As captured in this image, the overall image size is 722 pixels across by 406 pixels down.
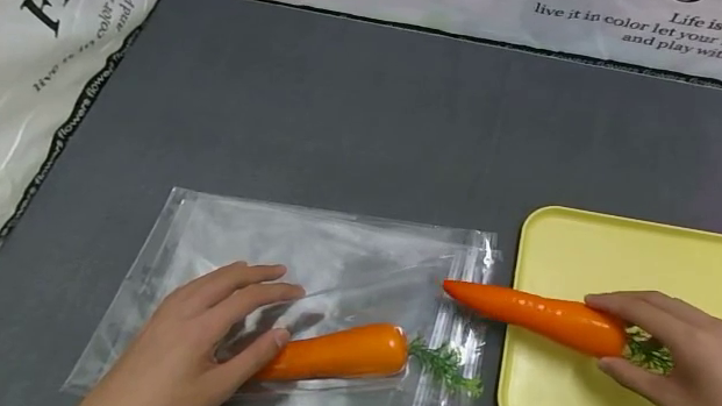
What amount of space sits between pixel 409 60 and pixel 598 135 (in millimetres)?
226

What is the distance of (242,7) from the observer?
0.67m

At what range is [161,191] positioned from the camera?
565 millimetres

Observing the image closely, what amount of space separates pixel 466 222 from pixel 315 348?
17.9 cm

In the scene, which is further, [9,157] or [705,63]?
[705,63]

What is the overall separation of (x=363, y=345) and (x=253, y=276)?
104 mm

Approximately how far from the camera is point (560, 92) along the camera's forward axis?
584 millimetres

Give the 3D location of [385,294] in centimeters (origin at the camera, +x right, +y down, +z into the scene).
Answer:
(2.2, 8.4, 48.3)

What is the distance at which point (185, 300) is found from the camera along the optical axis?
0.42 metres

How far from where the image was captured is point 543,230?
497mm

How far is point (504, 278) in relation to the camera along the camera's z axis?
1.622 feet

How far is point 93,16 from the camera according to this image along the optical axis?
0.56 metres

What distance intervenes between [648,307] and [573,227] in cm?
13.3

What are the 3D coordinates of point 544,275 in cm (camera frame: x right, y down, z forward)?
(16.4, 7.2, 49.0)

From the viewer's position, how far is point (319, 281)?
49.2cm

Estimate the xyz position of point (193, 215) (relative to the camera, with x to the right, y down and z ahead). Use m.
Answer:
(-0.147, 0.011, 0.546)

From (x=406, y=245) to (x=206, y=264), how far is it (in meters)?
0.17

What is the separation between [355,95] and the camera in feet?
1.95

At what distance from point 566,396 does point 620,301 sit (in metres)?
0.12
